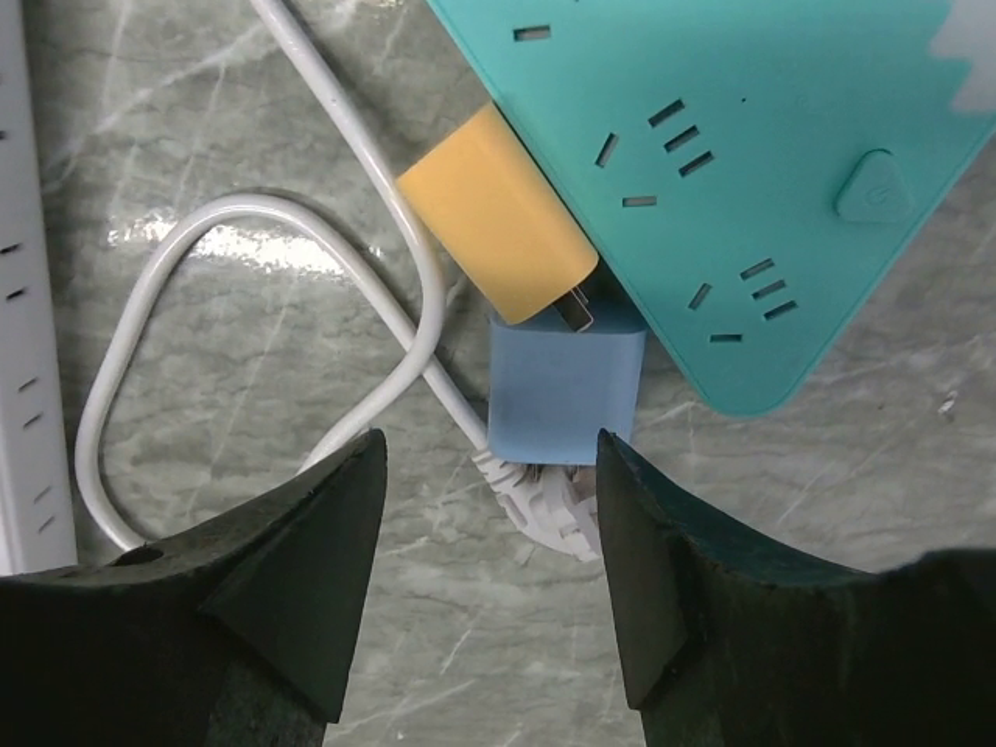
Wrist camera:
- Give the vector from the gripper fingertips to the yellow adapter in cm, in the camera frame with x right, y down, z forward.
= [-0.1, -5.6, -2.2]
